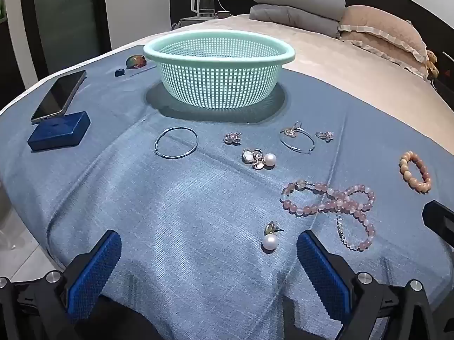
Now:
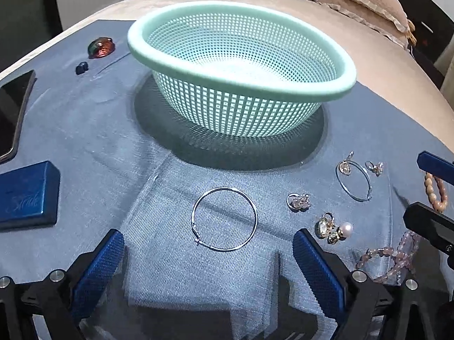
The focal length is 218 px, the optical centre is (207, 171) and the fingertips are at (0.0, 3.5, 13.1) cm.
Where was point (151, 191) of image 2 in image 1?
[138, 126]
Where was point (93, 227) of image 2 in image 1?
[99, 146]
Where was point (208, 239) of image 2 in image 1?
[162, 151]
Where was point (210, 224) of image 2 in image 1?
[166, 144]
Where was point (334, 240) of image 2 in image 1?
[258, 167]
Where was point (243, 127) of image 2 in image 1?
[206, 96]
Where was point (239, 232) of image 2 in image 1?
[183, 150]
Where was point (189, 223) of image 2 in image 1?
[154, 142]
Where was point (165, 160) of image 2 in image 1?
[152, 113]
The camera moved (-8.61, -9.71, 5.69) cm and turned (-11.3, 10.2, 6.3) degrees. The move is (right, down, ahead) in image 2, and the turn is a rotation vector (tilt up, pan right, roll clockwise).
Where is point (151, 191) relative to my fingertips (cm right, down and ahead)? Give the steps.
Match in image 1: (138, 126)
Lens distortion: small
Corrected for the turn = (138, 126) rotated by (11.3, -10.2, -6.3) degrees = (78, 84)
Shift in y = 84 - 191 = -107 px
Pixels from centre = 84 - 171 = -87 px
Depth = (focal length * move down - pixels from centre * move ahead) / shift = (218 * (-9.71) - (-87) * 5.69) / (-107) = (-2116.78 - (-495.03)) / (-107) = -1621.75 / (-107) = 15.2 cm
Right of the camera: about -4.0 cm
Down from the camera: about 1.5 cm
From the fingertips = (right, down, depth) - fingertips = (-4.0, 1.5, 15.2) - (0.0, 3.5, 13.1) = (-4.0, -2.0, 2.1) cm
Between the fingers? no
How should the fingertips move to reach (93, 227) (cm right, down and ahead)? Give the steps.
Match in image 1: (99, 146)
Lens distortion: too large to triangulate
Estimated depth: about 13.8 cm
Right of the camera: about -8.2 cm
Down from the camera: about 4.1 cm
From the fingertips = (right, down, depth) - fingertips = (-8.2, 4.1, 13.8) - (0.0, 3.5, 13.1) = (-8.2, 0.6, 0.7) cm
Between the fingers? no
